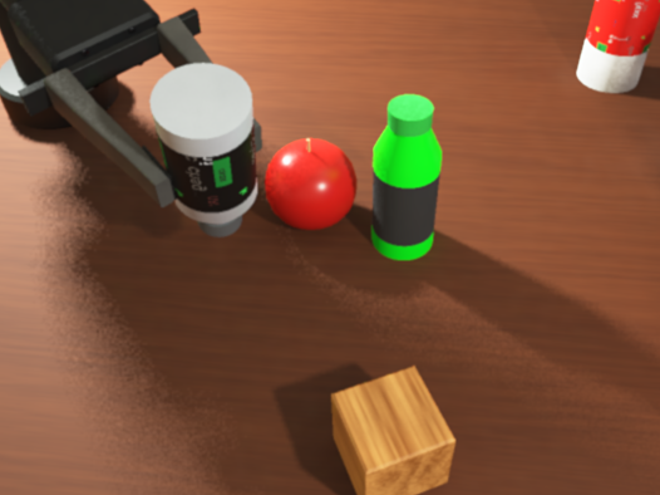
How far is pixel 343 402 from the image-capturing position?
377 mm

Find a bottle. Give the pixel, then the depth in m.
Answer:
(207, 143), 0.356 m

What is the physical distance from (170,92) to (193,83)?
0.014m

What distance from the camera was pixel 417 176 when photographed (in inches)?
18.24

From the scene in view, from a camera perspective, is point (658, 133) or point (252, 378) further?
point (658, 133)

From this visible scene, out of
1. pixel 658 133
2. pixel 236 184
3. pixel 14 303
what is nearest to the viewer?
pixel 236 184

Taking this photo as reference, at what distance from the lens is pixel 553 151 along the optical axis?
610 millimetres

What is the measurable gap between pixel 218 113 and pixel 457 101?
36.7 cm

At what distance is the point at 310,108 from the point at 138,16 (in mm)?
243

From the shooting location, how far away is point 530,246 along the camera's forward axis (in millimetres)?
528

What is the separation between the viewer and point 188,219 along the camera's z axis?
562mm

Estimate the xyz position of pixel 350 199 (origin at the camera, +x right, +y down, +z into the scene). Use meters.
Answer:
(0.016, -0.037, 0.522)

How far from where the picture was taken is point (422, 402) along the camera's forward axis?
0.375m

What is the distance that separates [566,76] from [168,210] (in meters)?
0.423

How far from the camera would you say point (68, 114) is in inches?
16.94

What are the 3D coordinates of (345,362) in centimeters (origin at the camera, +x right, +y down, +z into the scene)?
(1.1, 7.7, 45.8)

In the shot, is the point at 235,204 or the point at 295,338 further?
the point at 295,338

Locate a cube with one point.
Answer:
(392, 439)

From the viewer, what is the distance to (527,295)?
49.3cm
